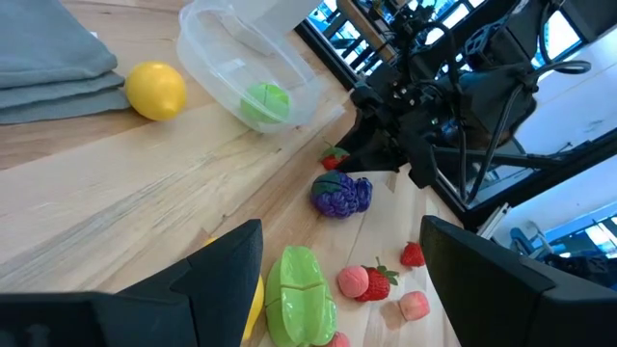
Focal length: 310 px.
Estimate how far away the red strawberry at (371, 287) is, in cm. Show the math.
Actual size ≈ 4.0 cm
Opposite edges: (362, 301), (386, 269)
Apparent size = √((386 - 362)² + (301 - 269)²) = 40 px
Depth = focal length × actual size / apparent size = 310 × 4.0 / 40 = 31.0 cm
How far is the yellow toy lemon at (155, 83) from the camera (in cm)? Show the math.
Actual size ≈ 4.3 cm
Opposite edges: (155, 62), (155, 120)
Apparent size = 120 - 62 = 58 px
Depth = focal length × actual size / apparent size = 310 × 4.3 / 58 = 23.0 cm
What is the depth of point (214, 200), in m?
0.25
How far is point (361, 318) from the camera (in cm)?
29.7
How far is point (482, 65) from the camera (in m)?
0.36
